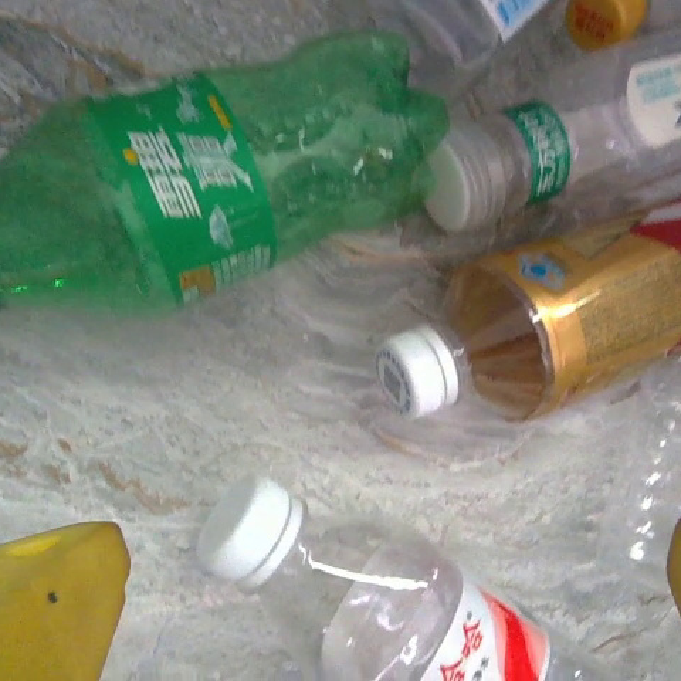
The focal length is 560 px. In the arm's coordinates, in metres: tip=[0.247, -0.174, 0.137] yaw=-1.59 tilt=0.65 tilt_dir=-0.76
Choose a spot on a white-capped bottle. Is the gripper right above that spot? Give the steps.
White-capped bottle: pixel (380, 612)
Spot straight below the gripper: (240, 442)
Offset right in the image ~ 0.035 m
Offset up in the image ~ -0.049 m
Image right, in the arm's axes = (cos(yaw), sin(yaw)) = (cos(-1.59), sin(-1.59)) = (-0.019, -1.000)
Image up, in the arm's axes = (-sin(yaw), cos(yaw)) = (1.000, -0.019)
Move = offset right * image right + offset up * image up = 0.035 * (-0.019, -1.000) + (-0.049) * (1.000, -0.019) = (-0.050, -0.034) m
Target = tip + move = (0.247, -0.174) + (-0.050, -0.034) = (0.197, -0.208) m
Length of the move = sqrt((-0.050)**2 + (-0.034)**2) = 0.060 m
Lined up (within 0.02 m)? 0.060 >= 0.02, so no
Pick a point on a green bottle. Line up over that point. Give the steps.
Green bottle: pixel (197, 192)
Spot straight below the gripper: (240, 442)
Offset right in the image ~ -0.024 m
Offset up in the image ~ 0.074 m
Image right, in the arm's axes = (cos(yaw), sin(yaw)) = (cos(-1.59), sin(-1.59)) = (-0.019, -1.000)
Image up, in the arm's axes = (-sin(yaw), cos(yaw)) = (1.000, -0.019)
Move = offset right * image right + offset up * image up = -0.024 * (-0.019, -1.000) + 0.074 * (1.000, -0.019) = (0.074, 0.023) m
Target = tip + move = (0.247, -0.174) + (0.074, 0.023) = (0.321, -0.151) m
Length of the move = sqrt(0.074**2 + 0.023**2) = 0.077 m
Lined up already (within 0.02 m)? 0.077 >= 0.02, so no
